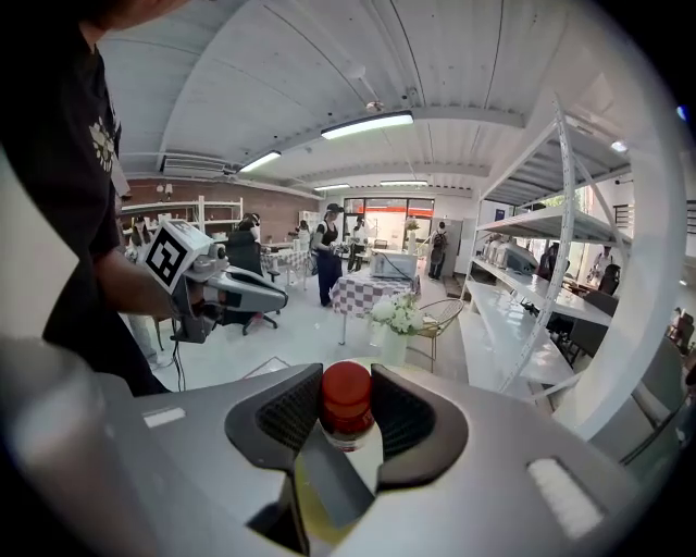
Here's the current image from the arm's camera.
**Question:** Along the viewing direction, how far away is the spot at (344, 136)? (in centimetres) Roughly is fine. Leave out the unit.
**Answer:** 227

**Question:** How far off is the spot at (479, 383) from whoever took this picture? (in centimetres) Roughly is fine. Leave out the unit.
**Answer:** 101

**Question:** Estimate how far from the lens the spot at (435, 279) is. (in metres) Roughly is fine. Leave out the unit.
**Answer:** 4.58

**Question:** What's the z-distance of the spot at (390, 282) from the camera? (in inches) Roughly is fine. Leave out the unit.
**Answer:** 58

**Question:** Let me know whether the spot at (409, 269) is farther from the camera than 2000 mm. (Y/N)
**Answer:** N

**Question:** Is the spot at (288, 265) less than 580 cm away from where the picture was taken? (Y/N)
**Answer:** Y

